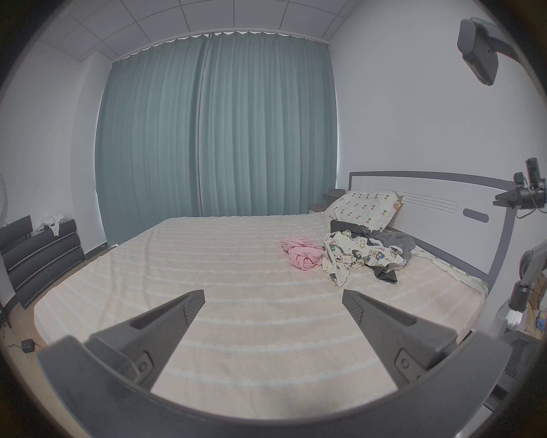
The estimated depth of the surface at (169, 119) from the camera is 1275 millimeters.
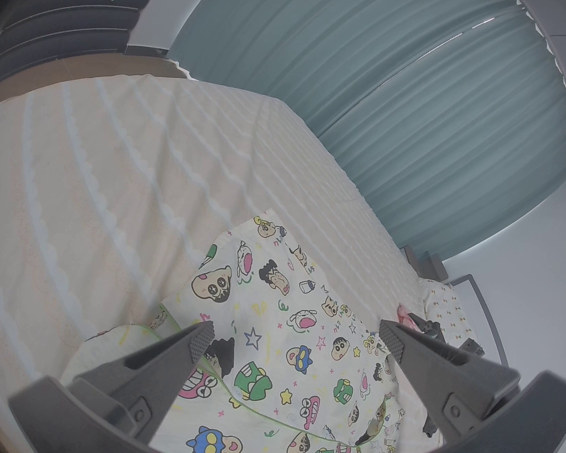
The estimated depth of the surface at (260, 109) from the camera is 655 millimeters.
